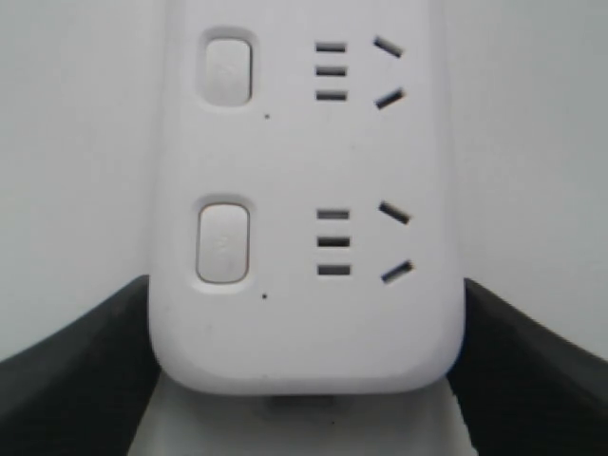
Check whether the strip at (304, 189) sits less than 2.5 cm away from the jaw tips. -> no
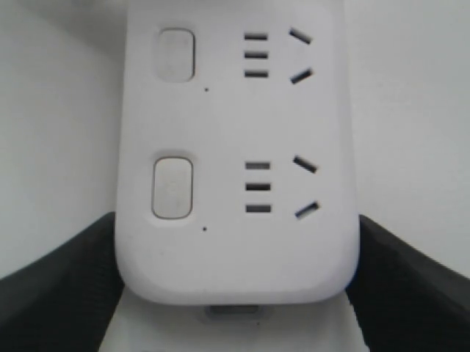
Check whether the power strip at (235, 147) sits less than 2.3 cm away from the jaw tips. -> no
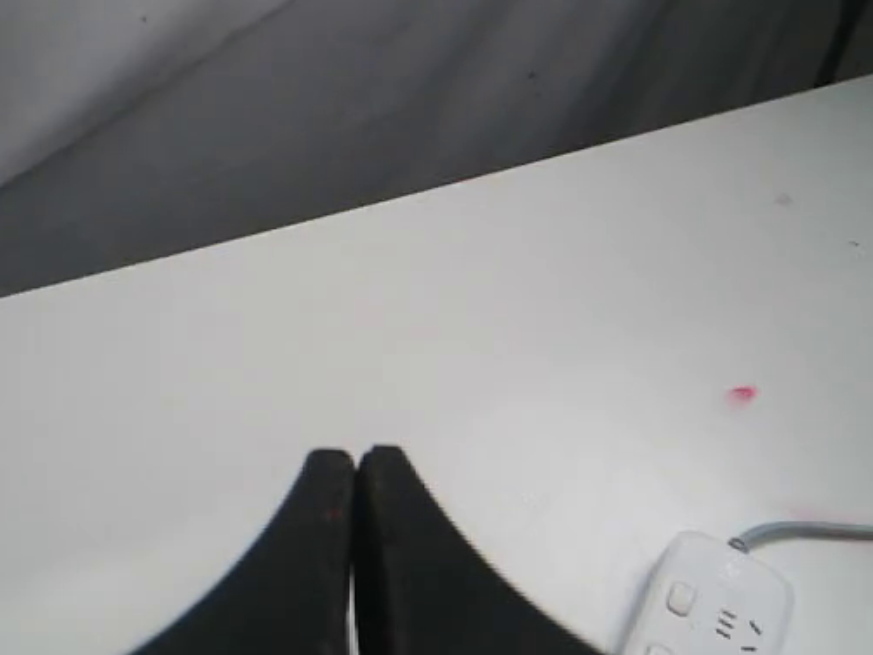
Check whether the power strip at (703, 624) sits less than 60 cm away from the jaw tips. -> yes
